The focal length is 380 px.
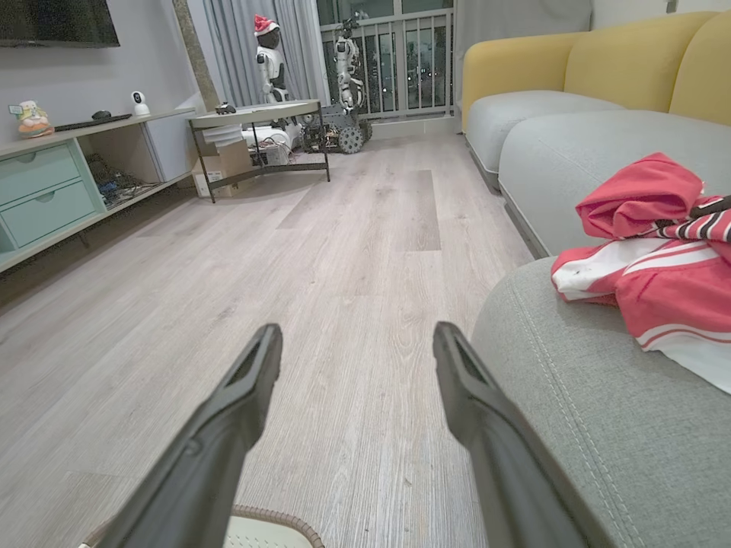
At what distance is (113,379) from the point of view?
3.052 ft

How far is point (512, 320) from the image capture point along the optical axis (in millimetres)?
438

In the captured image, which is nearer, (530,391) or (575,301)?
(530,391)

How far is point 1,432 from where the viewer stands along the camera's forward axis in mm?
807

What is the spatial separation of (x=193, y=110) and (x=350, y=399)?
2278mm

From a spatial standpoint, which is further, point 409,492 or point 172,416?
point 172,416

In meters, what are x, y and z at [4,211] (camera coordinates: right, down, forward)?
(-1.273, -0.219, 1.272)

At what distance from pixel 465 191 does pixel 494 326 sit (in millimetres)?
1617

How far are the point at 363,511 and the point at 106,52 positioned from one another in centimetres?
281.4

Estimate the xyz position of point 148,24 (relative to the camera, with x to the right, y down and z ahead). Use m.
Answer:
(-1.514, -1.747, 2.570)

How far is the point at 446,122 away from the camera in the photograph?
3.584 m

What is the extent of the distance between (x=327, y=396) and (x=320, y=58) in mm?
3479

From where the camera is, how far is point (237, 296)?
1.241 metres

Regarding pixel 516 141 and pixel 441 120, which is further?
pixel 441 120

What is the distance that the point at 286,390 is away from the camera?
0.839m

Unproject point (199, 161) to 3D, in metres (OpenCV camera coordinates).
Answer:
(-1.043, -0.703, 2.351)

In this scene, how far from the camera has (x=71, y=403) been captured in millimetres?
870

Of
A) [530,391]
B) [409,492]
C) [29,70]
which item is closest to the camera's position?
[530,391]

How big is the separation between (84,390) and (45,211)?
0.921 metres

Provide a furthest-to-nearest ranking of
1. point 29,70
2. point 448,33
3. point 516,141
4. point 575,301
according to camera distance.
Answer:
point 448,33
point 29,70
point 516,141
point 575,301

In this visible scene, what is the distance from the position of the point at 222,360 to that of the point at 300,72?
333.3cm

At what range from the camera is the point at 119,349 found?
1.043 metres

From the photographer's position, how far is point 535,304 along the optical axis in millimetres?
434
